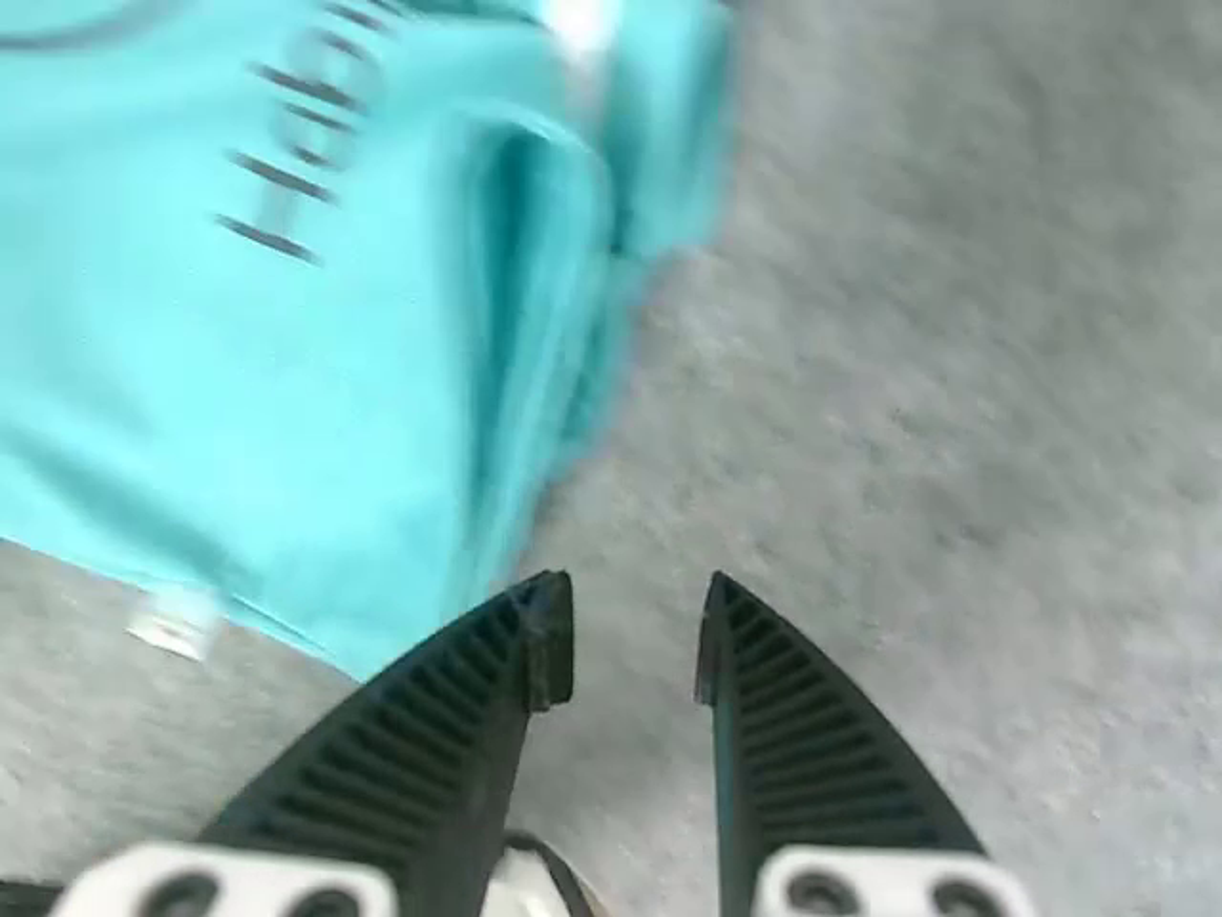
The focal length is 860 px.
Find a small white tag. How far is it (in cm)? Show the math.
Position in the image: (176, 621)
Opposite edges: (144, 604), (214, 634)
Size in the image = sqrt((214 - 144)**2 + (634 - 604)**2) = 76 px
Physical size ~ 2.0 cm
Depth = focal length * physical size / size in the image = 860 * 2.0 / 76 = 22.6 cm
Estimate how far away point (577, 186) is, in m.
0.19
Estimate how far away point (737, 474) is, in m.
0.22
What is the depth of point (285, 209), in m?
0.20
